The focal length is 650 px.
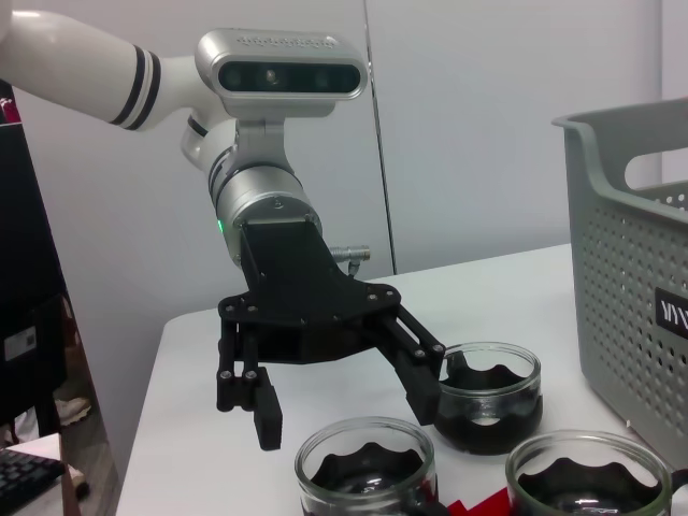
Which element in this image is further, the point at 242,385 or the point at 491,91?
the point at 491,91

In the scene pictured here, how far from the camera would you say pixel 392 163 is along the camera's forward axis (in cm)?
84.1

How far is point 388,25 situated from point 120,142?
35.1 centimetres

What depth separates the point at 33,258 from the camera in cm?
90.6

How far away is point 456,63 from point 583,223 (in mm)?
439

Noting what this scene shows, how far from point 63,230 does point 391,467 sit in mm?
587

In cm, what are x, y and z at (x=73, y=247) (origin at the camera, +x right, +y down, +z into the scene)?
(-34.4, -1.5, 81.6)

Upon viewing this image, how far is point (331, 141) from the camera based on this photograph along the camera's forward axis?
2.704 feet

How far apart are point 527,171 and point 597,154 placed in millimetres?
468

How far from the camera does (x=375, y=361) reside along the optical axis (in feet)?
1.880

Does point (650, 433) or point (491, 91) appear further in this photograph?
point (491, 91)

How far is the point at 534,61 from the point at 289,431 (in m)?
0.574

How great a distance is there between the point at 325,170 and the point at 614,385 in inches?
19.23

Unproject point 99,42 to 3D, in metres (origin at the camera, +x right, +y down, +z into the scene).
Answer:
(-0.174, -0.151, 0.457)

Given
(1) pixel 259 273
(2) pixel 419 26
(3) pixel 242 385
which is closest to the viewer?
(3) pixel 242 385

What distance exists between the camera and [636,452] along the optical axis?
33.0 centimetres

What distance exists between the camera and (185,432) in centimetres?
50.2

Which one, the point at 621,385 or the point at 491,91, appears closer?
the point at 621,385

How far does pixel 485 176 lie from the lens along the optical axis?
85.7 cm

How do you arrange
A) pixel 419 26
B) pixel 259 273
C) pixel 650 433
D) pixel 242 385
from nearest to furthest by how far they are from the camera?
pixel 242 385 < pixel 259 273 < pixel 650 433 < pixel 419 26

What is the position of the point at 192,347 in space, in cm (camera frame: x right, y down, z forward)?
(-16.1, 9.0, 66.6)

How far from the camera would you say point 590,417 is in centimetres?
44.3

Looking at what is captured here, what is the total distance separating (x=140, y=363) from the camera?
0.860 m
